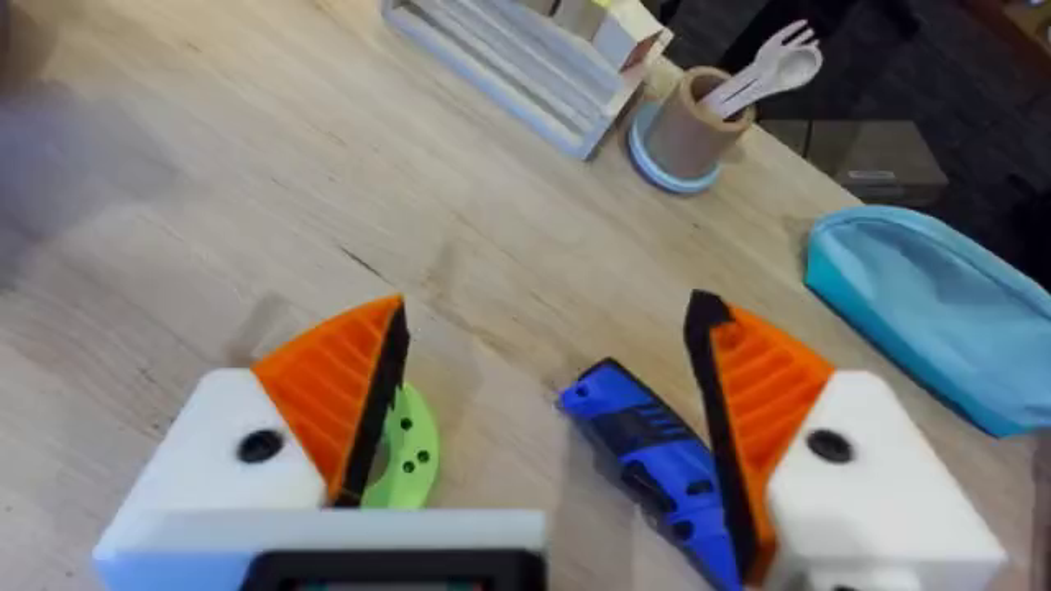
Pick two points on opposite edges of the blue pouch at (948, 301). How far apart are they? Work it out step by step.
Real size ≈ 10.8 cm
Edge pixels: (900, 368), (986, 250)
Size in pixels = √((986 − 900)² + (368 − 250)²) = 146 px
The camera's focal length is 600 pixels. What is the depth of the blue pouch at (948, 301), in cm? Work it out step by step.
Depth = focal length × real size / size in pixels = 600 × 10.8 / 146 = 44.4 cm
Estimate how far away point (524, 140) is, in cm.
43.3
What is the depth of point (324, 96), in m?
0.392
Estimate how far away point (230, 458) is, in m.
0.112
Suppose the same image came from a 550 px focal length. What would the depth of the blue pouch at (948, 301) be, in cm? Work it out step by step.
Depth = focal length × real size / size in pixels = 550 × 10.8 / 146 = 40.7 cm
